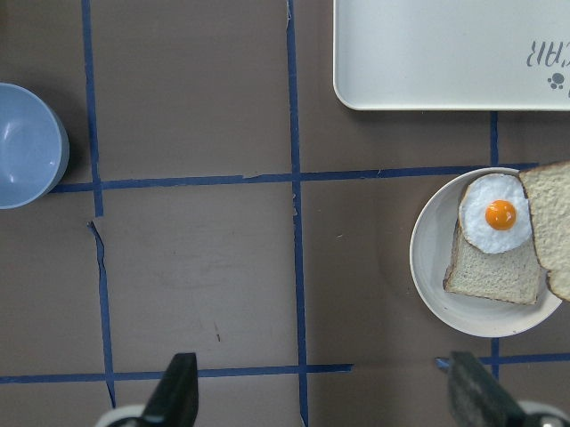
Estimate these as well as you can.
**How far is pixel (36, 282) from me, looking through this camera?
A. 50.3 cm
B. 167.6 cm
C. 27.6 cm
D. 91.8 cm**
A

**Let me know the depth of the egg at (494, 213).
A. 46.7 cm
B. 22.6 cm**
A

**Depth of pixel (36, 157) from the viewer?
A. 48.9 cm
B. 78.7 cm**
A

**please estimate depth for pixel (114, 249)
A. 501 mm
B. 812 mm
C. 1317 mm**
A

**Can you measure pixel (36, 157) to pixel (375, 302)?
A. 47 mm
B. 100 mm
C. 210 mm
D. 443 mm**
D

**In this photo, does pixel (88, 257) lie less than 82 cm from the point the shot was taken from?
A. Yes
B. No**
A

